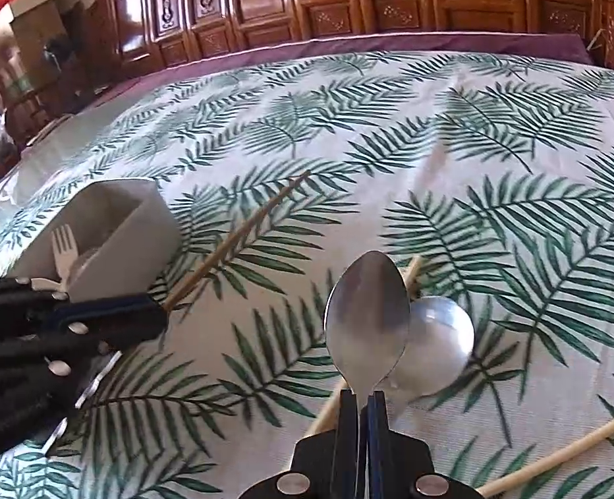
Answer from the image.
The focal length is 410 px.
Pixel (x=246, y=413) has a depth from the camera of 19.3 cm.
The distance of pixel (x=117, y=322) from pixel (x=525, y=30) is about 119.2 cm.
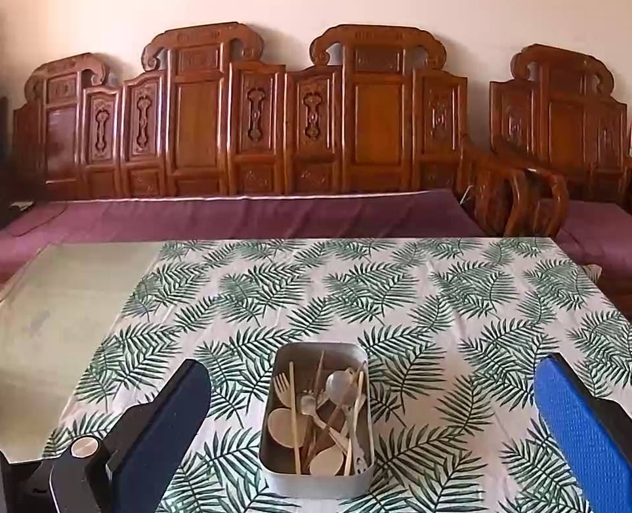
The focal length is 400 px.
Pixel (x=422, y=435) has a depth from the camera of 45.8 cm.
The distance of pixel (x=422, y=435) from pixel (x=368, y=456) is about 7.8 cm.
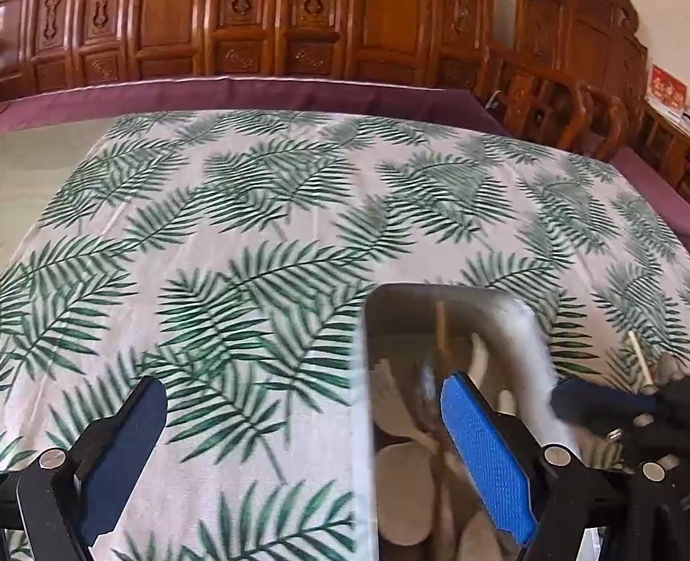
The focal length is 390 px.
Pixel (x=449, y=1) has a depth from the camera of 97.5 cm.
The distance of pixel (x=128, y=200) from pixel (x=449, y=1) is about 118.1 cm.
